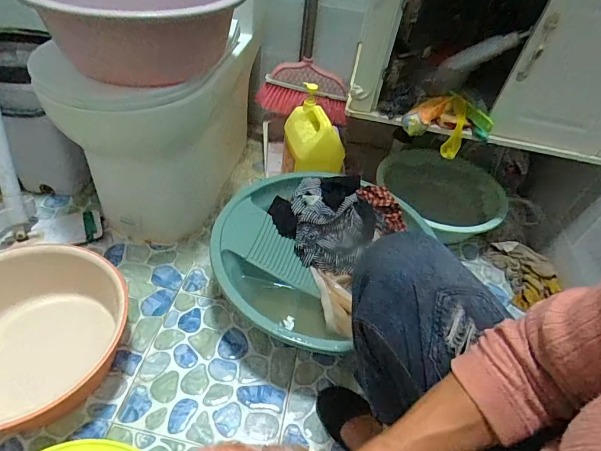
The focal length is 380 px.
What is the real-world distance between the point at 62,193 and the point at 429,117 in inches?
40.05

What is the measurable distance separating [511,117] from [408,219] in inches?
12.46

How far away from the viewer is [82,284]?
81.5 cm

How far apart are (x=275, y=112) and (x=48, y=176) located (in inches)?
29.36

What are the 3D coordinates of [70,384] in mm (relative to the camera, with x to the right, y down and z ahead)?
(-446, 308, 718)

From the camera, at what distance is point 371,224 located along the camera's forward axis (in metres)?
0.92

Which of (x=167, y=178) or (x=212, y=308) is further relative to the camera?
(x=167, y=178)

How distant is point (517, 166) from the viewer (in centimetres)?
120.4

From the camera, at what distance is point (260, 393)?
74.2 centimetres

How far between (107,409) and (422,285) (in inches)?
24.16

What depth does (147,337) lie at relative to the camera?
0.80m

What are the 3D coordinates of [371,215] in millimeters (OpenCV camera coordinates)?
(169, -23, 923)

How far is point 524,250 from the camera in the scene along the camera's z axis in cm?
110.5

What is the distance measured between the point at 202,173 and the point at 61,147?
375mm

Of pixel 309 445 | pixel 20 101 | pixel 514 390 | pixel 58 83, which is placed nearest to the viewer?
pixel 514 390

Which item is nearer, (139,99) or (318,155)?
(139,99)

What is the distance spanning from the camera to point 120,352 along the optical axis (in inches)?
29.98

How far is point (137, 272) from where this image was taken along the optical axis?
92.3cm

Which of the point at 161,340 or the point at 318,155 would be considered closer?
the point at 161,340

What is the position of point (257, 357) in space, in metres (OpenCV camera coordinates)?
(-0.090, 0.277, 0.796)

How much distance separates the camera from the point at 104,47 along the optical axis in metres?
0.71

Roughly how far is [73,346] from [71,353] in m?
0.01

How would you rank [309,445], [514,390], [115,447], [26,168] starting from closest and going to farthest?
[514,390]
[115,447]
[309,445]
[26,168]
